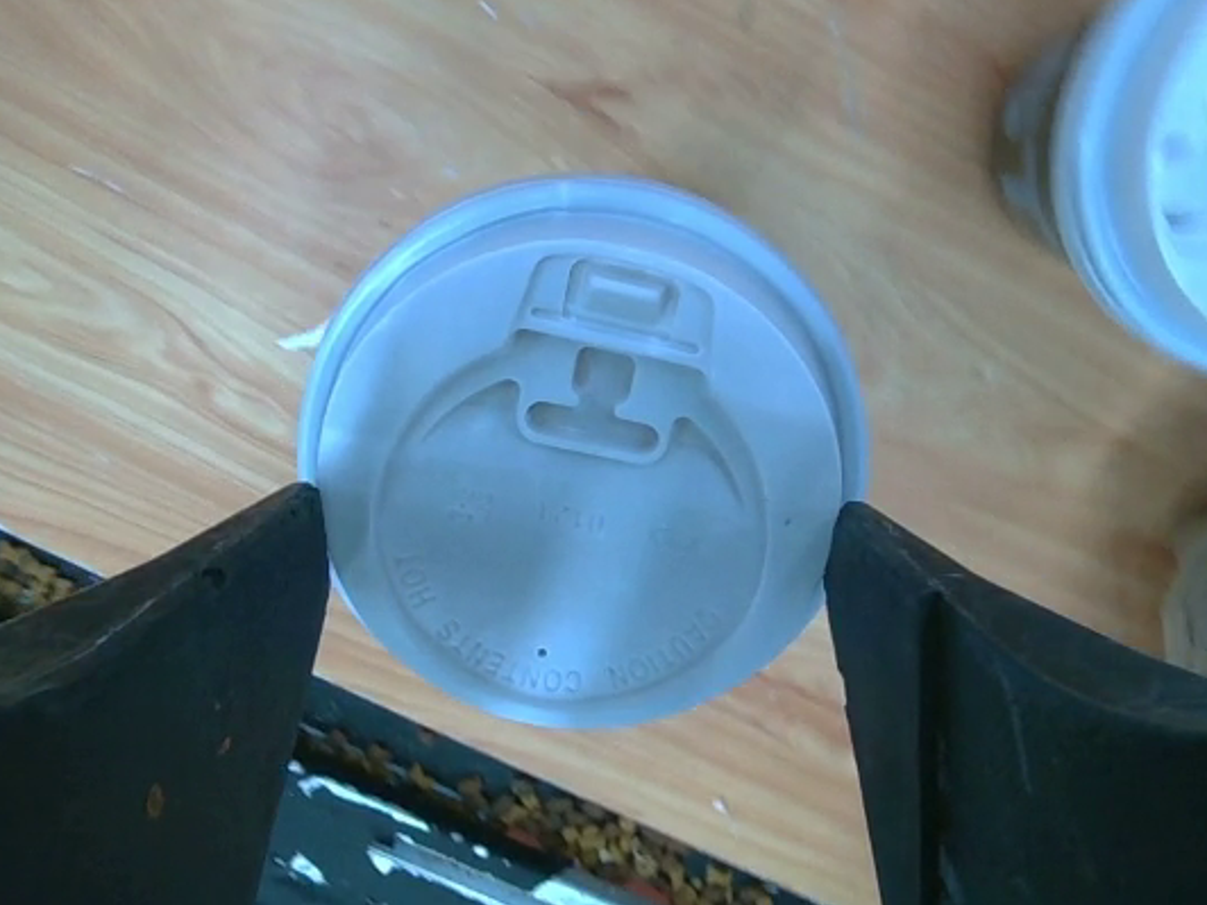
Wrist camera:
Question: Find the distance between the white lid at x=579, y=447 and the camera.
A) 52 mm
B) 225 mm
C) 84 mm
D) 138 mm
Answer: D

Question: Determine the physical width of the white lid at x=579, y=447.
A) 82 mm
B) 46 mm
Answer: A

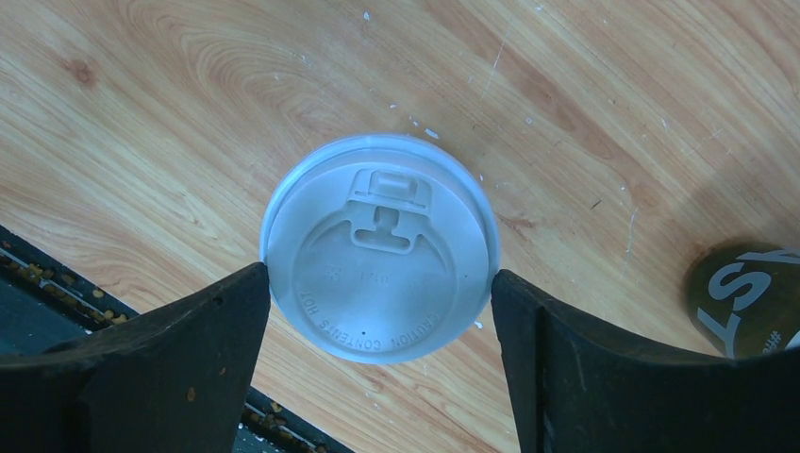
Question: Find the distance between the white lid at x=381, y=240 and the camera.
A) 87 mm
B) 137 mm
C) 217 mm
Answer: B

